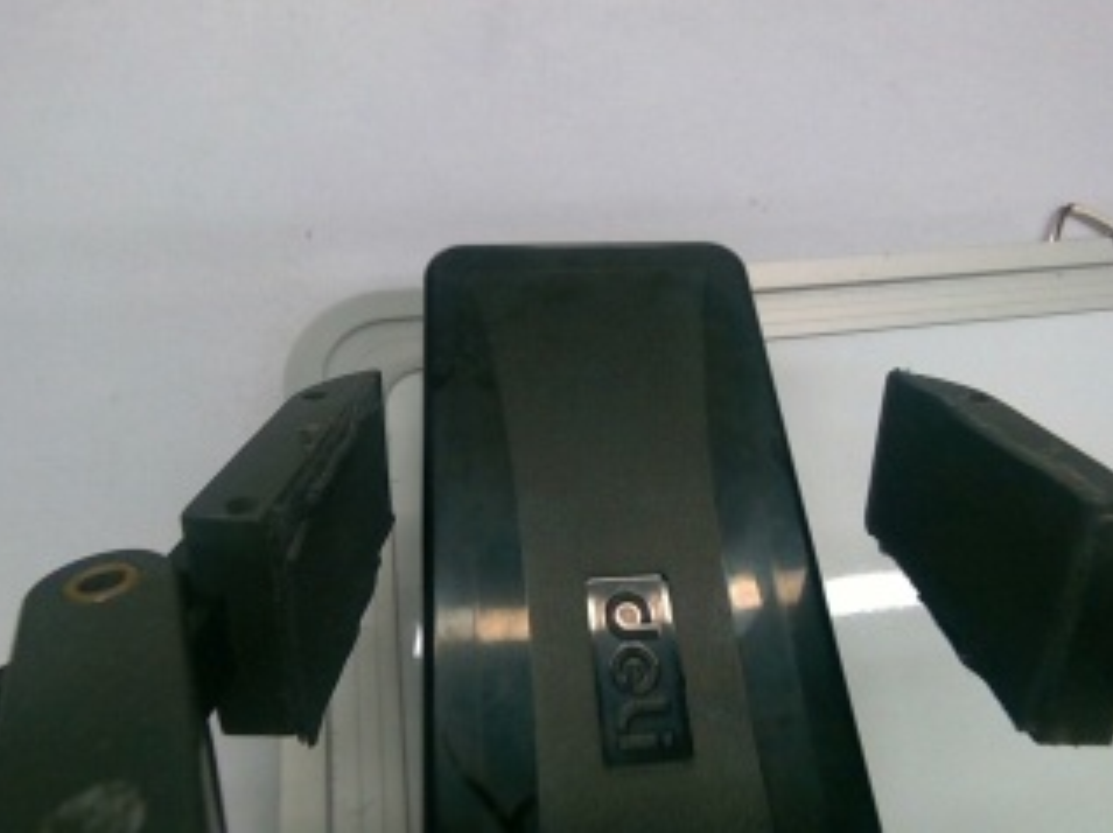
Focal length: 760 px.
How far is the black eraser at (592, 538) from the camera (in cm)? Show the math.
Physical span ~ 4.4 cm
Endpoints: (428, 538), (803, 538)
Span in the image = 803 - 428 = 375 px
Distance from the camera = focal length * physical span / span in the image = 760 * 4.4 / 375 = 8.9 cm
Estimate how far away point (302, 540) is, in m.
0.067
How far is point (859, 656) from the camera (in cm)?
12.5
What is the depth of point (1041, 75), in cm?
20.4
